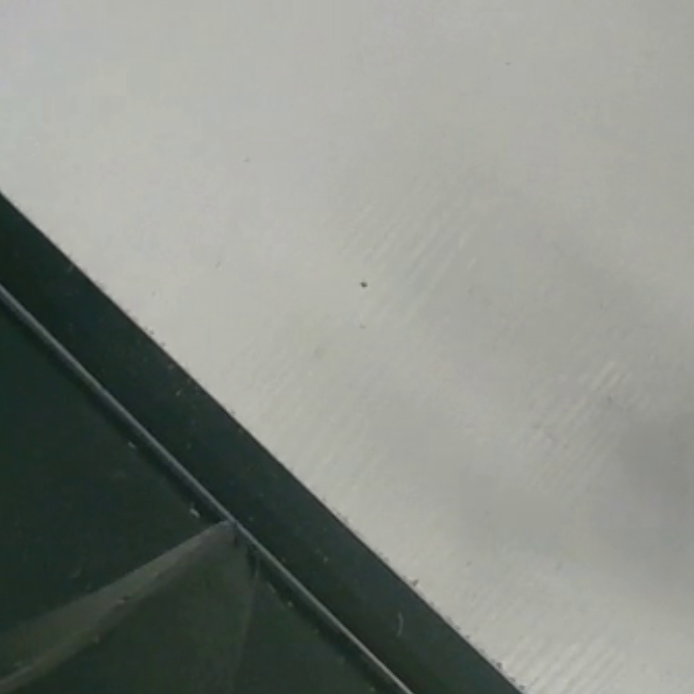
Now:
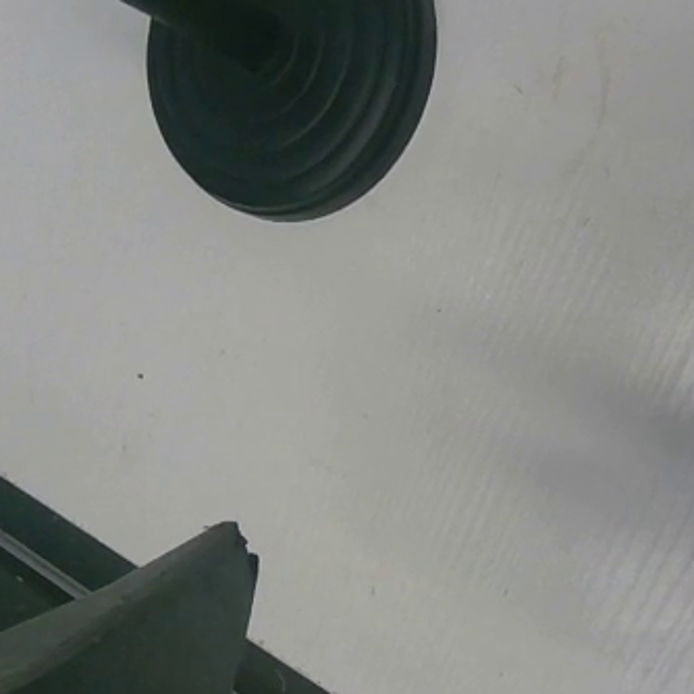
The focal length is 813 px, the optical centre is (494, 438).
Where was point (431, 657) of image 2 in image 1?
[602, 641]
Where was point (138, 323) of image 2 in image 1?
[378, 231]
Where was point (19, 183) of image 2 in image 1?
[279, 45]
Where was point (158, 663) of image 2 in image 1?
on the gripper
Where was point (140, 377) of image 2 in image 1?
[362, 284]
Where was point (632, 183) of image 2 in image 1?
out of view
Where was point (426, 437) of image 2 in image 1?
[668, 438]
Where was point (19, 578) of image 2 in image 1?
[130, 444]
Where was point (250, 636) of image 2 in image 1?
[403, 574]
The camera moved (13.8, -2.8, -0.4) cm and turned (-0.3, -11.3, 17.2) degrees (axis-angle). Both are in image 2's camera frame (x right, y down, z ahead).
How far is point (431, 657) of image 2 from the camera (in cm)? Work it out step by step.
Same point in image 1: (602, 641)
Lens distortion: small
Corrected for the turn = (602, 641) rotated by (0.3, 11.3, -17.2) degrees = (828, 580)
Shift in x = 828 - 431 = 397 px
Pixels from centre = 828 - 494 = 334 px
Depth = (focal length * move right - pixels from centre * move ahead) / shift = (813 * 13.8 - 334 * (-0.4)) / 397 = (11219.4 - (-133.6)) / 397 = 11353 / 397 = 28.6 cm
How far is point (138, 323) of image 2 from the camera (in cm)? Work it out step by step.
Same point in image 1: (378, 231)
Lens distortion: small
Corrected for the turn = (378, 231) rotated by (0.3, 11.3, -17.2) degrees = (481, 249)
Shift in x = 481 - 138 = 343 px
Pixels from centre = 481 - 494 = -13 px
Depth = (focal length * move right - pixels from centre * move ahead) / shift = (813 * 13.8 - (-13) * (-0.4)) / 343 = (11219.4 - 5.2) / 343 = 11214.2 / 343 = 32.7 cm
